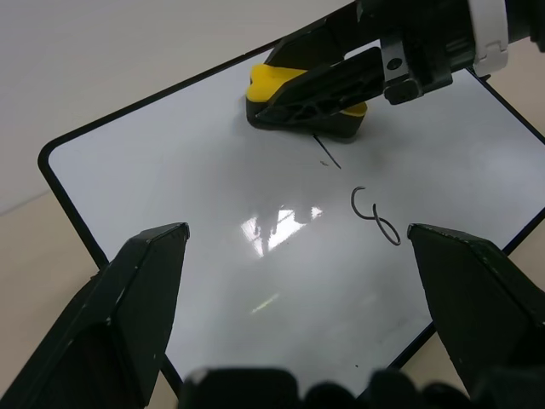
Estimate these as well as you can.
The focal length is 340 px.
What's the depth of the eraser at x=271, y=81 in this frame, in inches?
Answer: Roughly 7.3 in.
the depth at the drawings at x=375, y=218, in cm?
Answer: Roughly 19.6 cm.
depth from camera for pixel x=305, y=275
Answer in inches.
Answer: Roughly 7.0 in.
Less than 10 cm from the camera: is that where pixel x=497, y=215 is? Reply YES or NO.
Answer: NO.
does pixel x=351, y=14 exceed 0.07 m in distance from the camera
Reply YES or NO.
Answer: YES.
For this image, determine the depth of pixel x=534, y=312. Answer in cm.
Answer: Roughly 6.0 cm.
